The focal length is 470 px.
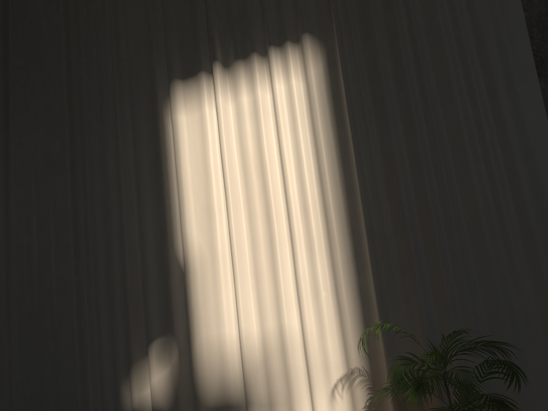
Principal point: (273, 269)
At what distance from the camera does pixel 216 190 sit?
5.03 m

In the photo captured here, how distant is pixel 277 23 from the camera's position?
4.98 meters

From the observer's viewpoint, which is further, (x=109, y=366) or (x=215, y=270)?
(x=109, y=366)

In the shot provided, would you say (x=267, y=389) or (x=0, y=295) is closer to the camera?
(x=267, y=389)

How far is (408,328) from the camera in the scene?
164 inches

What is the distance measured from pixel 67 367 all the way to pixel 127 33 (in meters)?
4.07

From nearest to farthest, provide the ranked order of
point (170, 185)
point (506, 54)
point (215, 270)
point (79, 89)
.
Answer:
1. point (506, 54)
2. point (215, 270)
3. point (170, 185)
4. point (79, 89)

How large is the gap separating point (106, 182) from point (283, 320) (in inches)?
109

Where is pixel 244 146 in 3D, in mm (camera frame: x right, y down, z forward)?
(-306, -1289, 4938)

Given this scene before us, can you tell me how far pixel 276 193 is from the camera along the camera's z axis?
4782mm

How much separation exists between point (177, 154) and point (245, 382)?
2.58 metres

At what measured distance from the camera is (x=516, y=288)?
387 cm

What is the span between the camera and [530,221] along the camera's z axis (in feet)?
12.6

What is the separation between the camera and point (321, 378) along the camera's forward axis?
438cm

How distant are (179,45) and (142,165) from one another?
4.72ft

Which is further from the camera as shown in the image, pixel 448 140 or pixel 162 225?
pixel 162 225

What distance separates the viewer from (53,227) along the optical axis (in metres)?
5.84

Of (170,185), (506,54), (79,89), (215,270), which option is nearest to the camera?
(506,54)

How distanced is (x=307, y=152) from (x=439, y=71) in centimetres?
139

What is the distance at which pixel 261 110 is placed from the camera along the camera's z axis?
4896 millimetres

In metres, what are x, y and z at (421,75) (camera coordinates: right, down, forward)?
(1.35, -1.77, 4.30)

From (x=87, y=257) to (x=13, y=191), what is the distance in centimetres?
164

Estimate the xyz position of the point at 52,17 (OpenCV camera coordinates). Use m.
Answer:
(-2.95, -3.34, 6.25)
